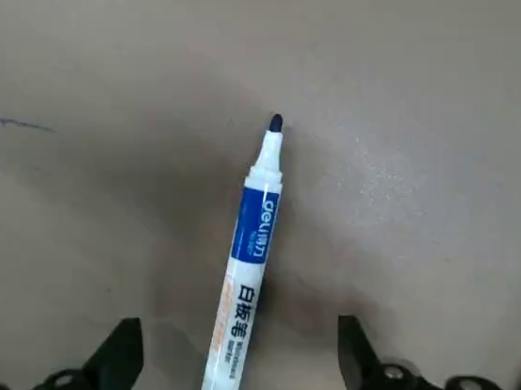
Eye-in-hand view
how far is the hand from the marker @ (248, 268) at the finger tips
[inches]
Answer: 1.2 inches
